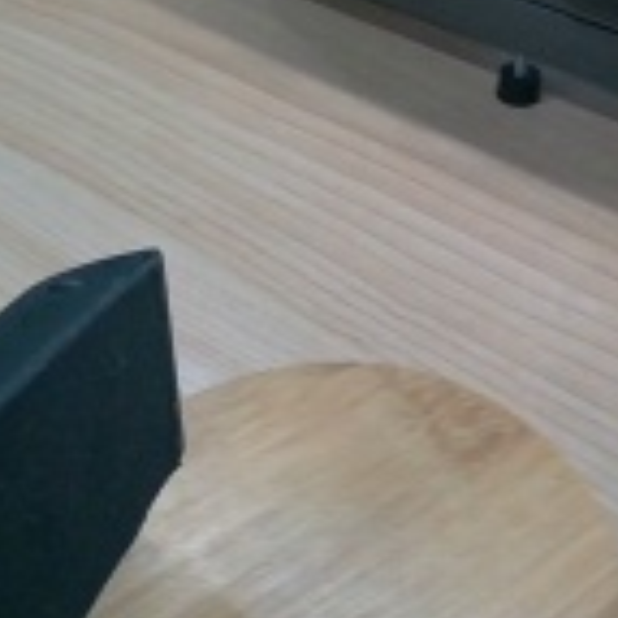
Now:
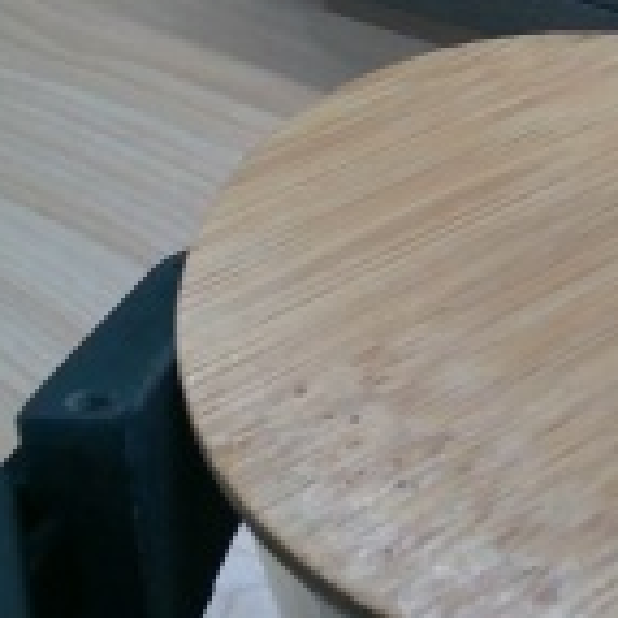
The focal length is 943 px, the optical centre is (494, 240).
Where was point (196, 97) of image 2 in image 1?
[161, 55]
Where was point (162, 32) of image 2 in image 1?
out of view
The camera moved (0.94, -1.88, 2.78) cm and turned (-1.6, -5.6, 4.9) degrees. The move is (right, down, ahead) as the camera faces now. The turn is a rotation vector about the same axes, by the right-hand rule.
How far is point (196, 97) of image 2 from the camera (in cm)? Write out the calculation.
Same point in image 1: (161, 55)
Lens distortion: small
With the camera's turn undone = (161, 55) rotated by (1.6, 5.6, -4.9) degrees = (245, 58)
Shift in x = 245 - 196 = 49 px
Pixels from centre = 245 - 494 = -249 px
Depth = (focal length × move right - pixels from centre × move ahead) / shift = (943 × 0.94 - (-249) × 2.78) / 49 = (886.42 - (-692.22)) / 49 = 1578.64 / 49 = 32.2 cm
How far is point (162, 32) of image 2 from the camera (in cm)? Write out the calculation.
Same point in image 1: out of view, so can't triangulate
Depth by eye ≈ 36.7 cm
